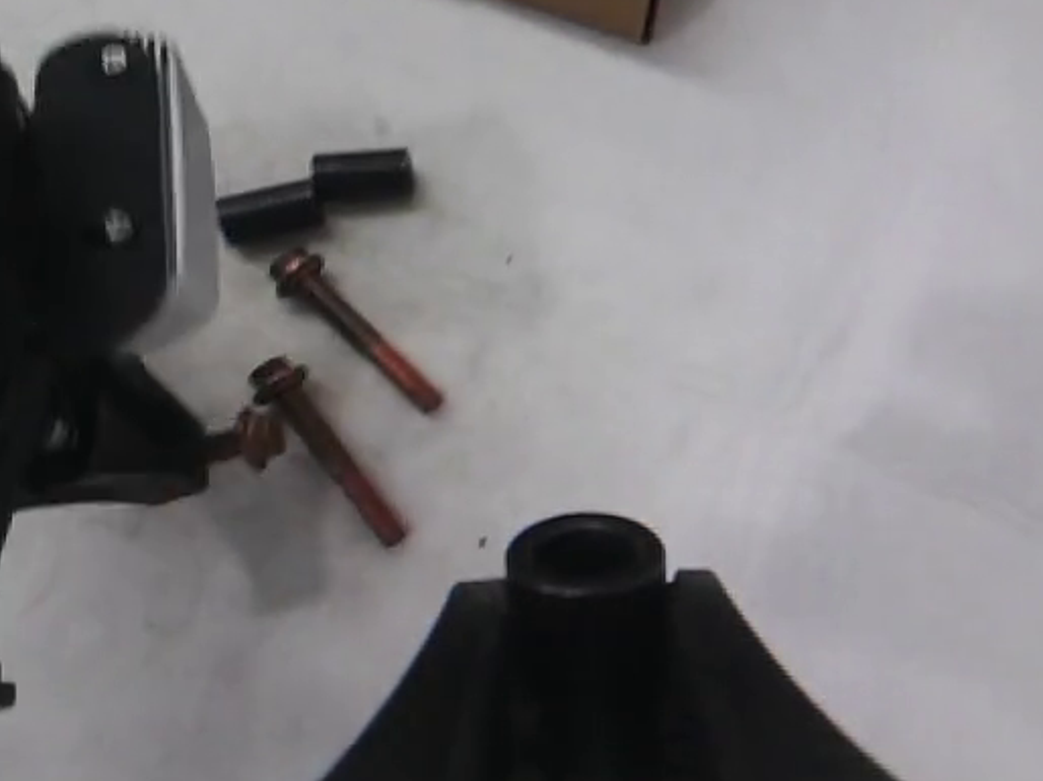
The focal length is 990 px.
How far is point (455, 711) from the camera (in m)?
0.086
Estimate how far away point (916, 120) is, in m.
0.336
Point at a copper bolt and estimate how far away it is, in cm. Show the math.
Pixel: (299, 276)
Opposite edges: (280, 255), (434, 410)
Apparent size = sqrt((434 - 280)^2 + (410 - 255)^2) = 218 px
Actual size: about 7.1 cm
Depth = focal length * actual size / apparent size = 990 * 7.1 / 218 = 32.2 cm
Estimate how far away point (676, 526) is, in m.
0.301
